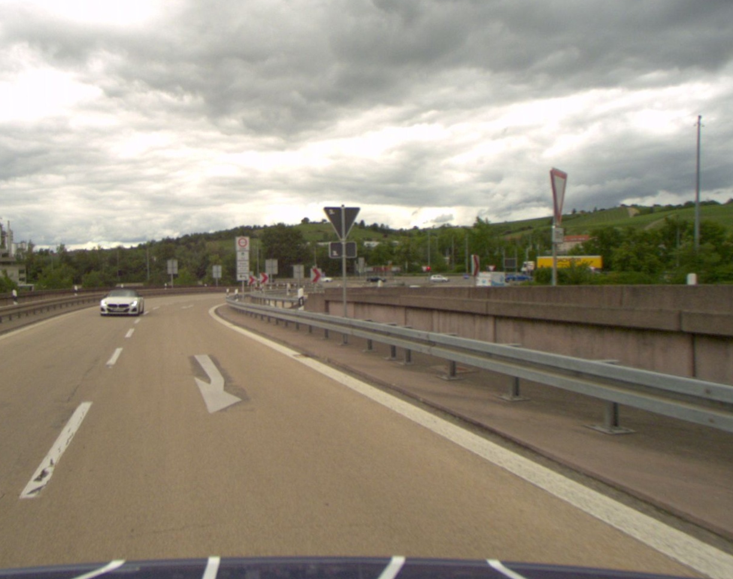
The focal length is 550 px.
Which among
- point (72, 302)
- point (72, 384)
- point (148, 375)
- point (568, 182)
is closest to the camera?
point (72, 384)

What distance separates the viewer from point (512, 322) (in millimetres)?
8253

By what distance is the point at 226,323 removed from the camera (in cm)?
2181

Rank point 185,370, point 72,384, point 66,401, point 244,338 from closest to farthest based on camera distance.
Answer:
point 66,401, point 72,384, point 185,370, point 244,338

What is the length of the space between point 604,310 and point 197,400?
7127mm

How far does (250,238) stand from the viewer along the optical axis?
32016mm

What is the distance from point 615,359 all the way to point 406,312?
15.7 ft

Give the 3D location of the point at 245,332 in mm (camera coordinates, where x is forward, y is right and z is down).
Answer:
(17484, -4034, 1409)

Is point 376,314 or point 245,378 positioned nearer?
point 245,378

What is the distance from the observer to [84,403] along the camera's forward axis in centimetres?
676

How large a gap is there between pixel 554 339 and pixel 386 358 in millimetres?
3611

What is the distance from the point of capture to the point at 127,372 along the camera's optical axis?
9234mm

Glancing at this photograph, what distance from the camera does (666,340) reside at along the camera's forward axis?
612cm

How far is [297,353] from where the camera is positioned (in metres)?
12.1

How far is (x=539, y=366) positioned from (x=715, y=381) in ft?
4.60

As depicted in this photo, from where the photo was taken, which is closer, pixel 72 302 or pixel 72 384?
pixel 72 384

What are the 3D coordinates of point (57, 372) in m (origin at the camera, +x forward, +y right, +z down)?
(9.08, -5.74, 1.56)

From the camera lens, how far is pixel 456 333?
983 cm

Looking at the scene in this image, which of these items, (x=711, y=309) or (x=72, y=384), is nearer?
(x=72, y=384)

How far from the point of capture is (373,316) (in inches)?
515

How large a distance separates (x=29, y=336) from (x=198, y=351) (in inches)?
264

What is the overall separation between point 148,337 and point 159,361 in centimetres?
521

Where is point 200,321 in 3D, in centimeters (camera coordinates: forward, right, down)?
(2222, -710, 139)
